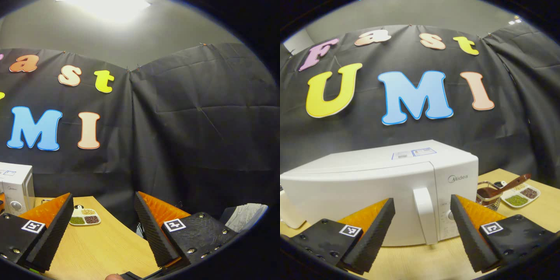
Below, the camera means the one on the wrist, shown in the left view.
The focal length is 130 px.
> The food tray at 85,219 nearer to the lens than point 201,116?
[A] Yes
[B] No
[A] Yes
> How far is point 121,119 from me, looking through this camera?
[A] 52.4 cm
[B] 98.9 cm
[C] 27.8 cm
[B] 98.9 cm
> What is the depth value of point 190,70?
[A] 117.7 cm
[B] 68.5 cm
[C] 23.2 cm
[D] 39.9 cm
[B] 68.5 cm
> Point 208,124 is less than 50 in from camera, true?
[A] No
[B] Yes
[B] Yes
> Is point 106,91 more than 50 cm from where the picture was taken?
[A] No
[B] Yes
[B] Yes
